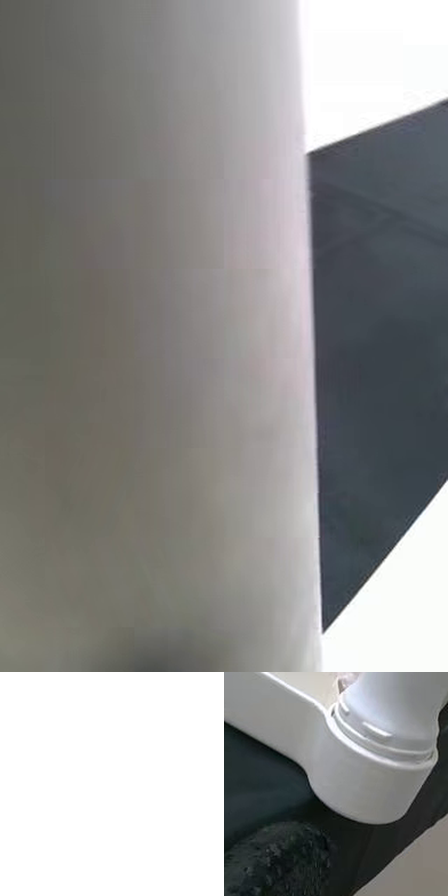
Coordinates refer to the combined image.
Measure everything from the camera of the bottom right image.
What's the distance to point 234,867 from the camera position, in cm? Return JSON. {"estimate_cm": 7.7}
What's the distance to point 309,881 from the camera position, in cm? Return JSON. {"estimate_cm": 9.1}
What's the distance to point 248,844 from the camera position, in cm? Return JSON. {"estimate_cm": 8.5}
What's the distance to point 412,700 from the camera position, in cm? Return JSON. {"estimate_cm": 22.7}
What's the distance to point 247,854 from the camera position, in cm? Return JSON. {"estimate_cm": 8.1}
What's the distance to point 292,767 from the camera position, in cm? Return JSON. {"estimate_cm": 25.5}
